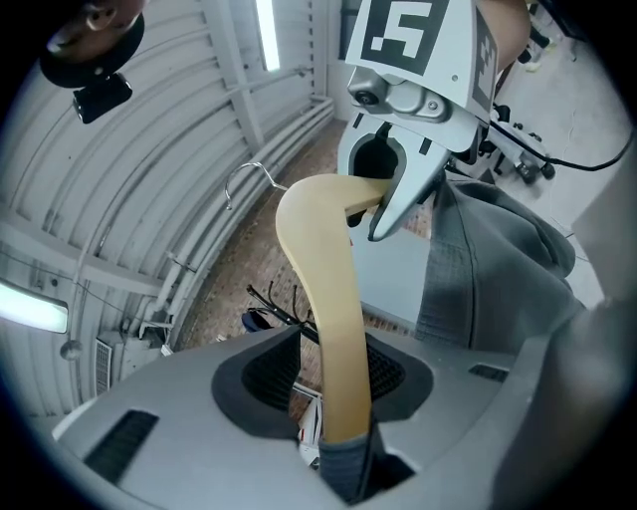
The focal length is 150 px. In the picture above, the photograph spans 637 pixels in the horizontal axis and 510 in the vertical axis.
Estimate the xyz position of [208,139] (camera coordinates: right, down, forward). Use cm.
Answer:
(-111.3, -113.8, 107.1)

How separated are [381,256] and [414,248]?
0.23 meters

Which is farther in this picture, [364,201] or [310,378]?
[310,378]

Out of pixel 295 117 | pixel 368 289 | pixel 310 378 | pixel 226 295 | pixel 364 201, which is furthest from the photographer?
pixel 295 117

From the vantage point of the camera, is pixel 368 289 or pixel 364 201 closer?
pixel 364 201

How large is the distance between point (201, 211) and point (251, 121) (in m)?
1.11

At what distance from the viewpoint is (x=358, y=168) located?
0.14m

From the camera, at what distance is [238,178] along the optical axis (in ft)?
4.16

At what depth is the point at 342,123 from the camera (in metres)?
2.45

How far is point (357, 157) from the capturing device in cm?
12.8

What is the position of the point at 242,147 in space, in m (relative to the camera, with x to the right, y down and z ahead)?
(-0.952, -1.299, 1.490)

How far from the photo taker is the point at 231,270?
54.39 inches

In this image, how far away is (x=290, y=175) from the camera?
183.5 centimetres

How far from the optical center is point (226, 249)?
4.796 ft

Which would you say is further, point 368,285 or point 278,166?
point 278,166

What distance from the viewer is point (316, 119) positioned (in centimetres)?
198.4

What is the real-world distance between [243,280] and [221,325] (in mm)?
485

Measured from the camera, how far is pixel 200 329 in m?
1.16

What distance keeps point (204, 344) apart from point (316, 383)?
3.651 feet

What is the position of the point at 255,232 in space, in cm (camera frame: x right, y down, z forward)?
(-70.0, -23.1, 153.4)

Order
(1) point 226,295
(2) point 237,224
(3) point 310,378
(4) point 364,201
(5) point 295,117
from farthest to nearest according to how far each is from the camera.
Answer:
(5) point 295,117 → (2) point 237,224 → (1) point 226,295 → (3) point 310,378 → (4) point 364,201

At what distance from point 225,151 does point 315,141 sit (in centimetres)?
145.9

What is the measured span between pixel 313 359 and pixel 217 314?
0.98 meters
